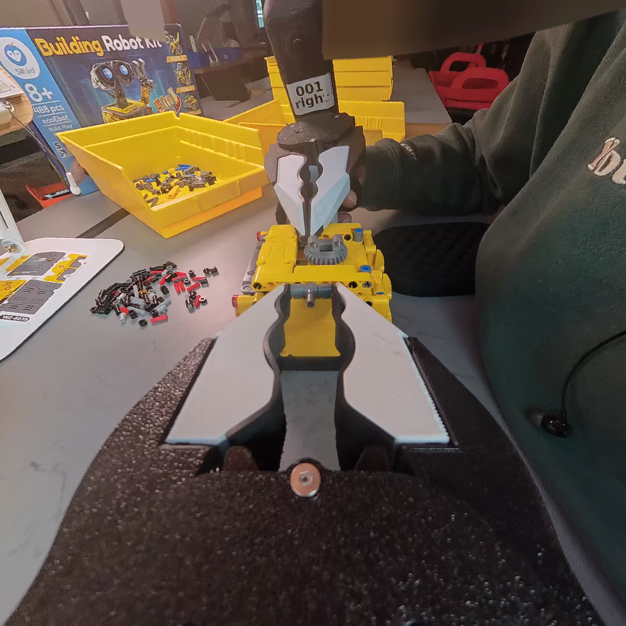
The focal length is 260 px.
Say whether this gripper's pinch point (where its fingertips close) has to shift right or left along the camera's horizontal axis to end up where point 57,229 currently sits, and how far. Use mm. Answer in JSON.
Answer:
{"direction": "left", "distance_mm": 414}

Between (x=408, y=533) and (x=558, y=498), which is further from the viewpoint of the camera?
(x=558, y=498)

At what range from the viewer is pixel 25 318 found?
0.28 meters

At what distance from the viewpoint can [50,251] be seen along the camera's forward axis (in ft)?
1.23

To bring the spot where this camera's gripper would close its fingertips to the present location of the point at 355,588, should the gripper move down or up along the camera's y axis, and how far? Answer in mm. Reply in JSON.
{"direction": "down", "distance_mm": 56}

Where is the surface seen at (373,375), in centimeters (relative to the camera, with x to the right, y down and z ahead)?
(1.9, 1.9, 8.0)

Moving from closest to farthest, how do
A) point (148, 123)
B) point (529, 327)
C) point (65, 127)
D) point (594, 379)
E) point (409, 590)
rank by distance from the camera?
point (409, 590), point (594, 379), point (529, 327), point (65, 127), point (148, 123)

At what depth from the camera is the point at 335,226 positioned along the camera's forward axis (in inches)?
7.90

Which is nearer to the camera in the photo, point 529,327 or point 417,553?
point 417,553

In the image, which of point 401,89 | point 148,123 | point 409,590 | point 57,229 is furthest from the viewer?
point 401,89

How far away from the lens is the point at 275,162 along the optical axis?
0.23 meters

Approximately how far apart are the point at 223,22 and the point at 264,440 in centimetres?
485.7

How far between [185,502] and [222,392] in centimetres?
2.9

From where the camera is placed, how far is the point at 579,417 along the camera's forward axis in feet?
0.52

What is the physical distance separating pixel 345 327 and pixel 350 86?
0.74 metres

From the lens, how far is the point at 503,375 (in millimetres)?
205

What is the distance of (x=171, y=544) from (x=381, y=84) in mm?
804

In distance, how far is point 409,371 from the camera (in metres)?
0.08

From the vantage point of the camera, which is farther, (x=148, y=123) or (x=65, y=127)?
(x=148, y=123)

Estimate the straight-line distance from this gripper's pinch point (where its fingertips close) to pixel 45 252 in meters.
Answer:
0.42

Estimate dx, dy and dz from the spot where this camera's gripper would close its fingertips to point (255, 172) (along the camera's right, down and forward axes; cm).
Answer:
(-9.3, -21.5, 27.6)

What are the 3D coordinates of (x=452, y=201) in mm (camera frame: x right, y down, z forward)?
(194, -156, 367)

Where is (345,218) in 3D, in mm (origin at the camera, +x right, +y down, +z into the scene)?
(33, -95, 266)

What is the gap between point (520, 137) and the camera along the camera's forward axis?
0.28 metres

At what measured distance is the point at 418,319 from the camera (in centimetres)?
26.8

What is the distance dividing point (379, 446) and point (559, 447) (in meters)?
0.18

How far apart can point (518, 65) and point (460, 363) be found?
489.3 cm
